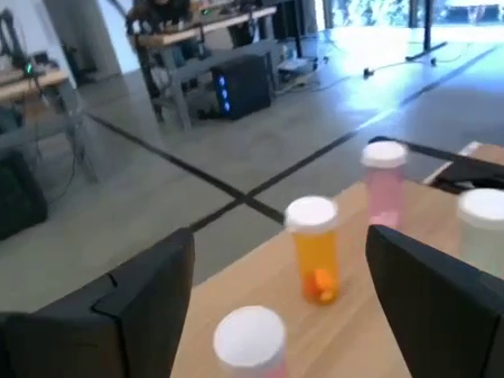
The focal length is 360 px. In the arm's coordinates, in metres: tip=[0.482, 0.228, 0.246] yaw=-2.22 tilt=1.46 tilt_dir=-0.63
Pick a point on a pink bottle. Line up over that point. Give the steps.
Pink bottle: pixel (249, 339)
Spot straight below the gripper: (292, 335)
Offset right in the picture ≈ -0.016 m
Offset up in the picture ≈ 0.001 m
Picture right, in the arm's axes = (cos(yaw), sin(yaw)) = (cos(-2.22), sin(-2.22)) = (-0.605, -0.797)
Picture up, in the arm's axes = (-sin(yaw), cos(yaw)) = (0.797, -0.605)
Move = offset right × picture right + offset up × picture up = -0.016 × (-0.605, -0.797) + 0.001 × (0.797, -0.605) = (0.010, 0.012) m
New position = tip + move = (0.482, 0.228) + (0.010, 0.012) = (0.492, 0.240) m
Distance to move = √(0.010² + 0.012²) = 0.016 m
Lined up before moving (within 0.02 m)? 0.016 < 0.02, so yes
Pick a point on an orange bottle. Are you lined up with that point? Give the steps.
Orange bottle: pixel (311, 249)
Spot straight below the gripper: (292, 335)
Offset right in the picture ≈ 0.016 m
Offset up in the picture ≈ 0.067 m
Picture right, in the arm's axes = (cos(yaw), sin(yaw)) = (cos(-2.22), sin(-2.22)) = (-0.605, -0.797)
Picture up, in the arm's axes = (-sin(yaw), cos(yaw)) = (0.797, -0.605)
Move = offset right × picture right + offset up × picture up = 0.016 × (-0.605, -0.797) + 0.067 × (0.797, -0.605) = (0.044, -0.053) m
New position = tip + move = (0.482, 0.228) + (0.044, -0.053) = (0.526, 0.175) m
Distance to move = √(0.044² + (-0.053)²) = 0.069 m
Lined up (within 0.02 m)? 0.069 ≥ 0.02, so no
